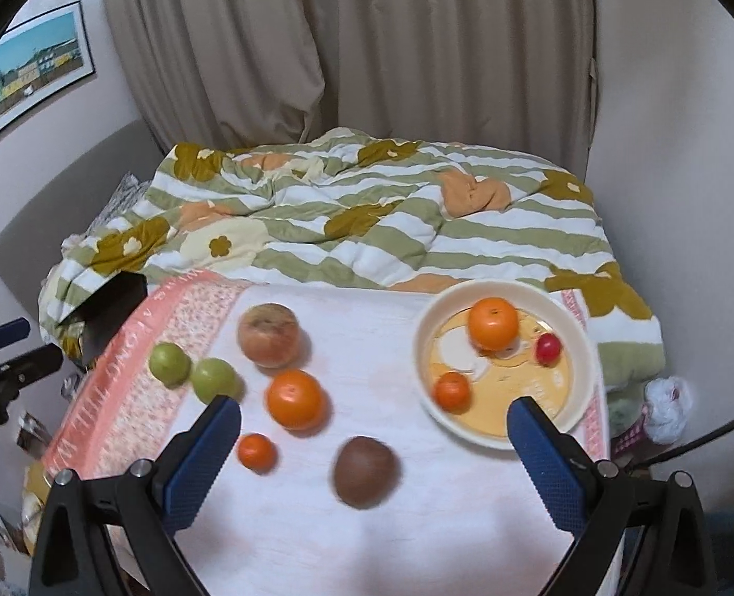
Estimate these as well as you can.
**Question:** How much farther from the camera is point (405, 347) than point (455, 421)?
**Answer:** 74mm

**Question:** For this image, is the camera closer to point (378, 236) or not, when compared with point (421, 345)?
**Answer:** No

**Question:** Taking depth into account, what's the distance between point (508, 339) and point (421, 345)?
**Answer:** 91mm

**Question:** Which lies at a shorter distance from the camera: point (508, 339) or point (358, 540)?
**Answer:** Point (358, 540)

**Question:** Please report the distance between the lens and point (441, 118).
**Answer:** 1206mm

